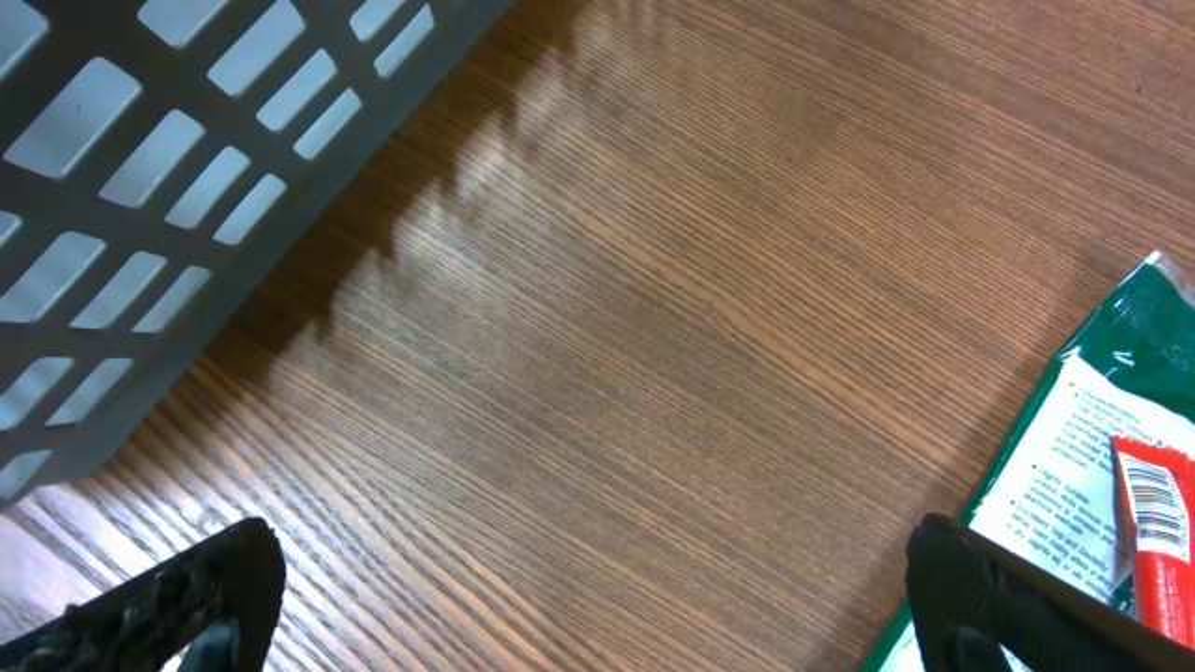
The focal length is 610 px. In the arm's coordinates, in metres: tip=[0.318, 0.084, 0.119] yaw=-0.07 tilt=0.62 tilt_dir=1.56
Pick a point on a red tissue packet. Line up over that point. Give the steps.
Red tissue packet: pixel (1154, 469)
Going straight down, the gripper lands at: (608, 483)
Error right in the image ≈ 0.182 m
Error up in the image ≈ 0.009 m
Image right, in the arm's axes = (cos(yaw), sin(yaw)) = (cos(-0.07), sin(-0.07)) = (0.998, -0.070)
Image up, in the arm's axes = (-sin(yaw), cos(yaw)) = (0.070, 0.998)
Move = error right × image right + error up × image up = 0.182 × (0.998, -0.070) + 0.009 × (0.070, 0.998) = (0.182, -0.004) m
New position = tip + move = (0.318, 0.084) + (0.182, -0.004) = (0.500, 0.080) m
Distance to move = √(0.182² + (-0.004)²) = 0.182 m
Lined up before the move (within 0.02 m)? 0.182 ≥ 0.02, so no
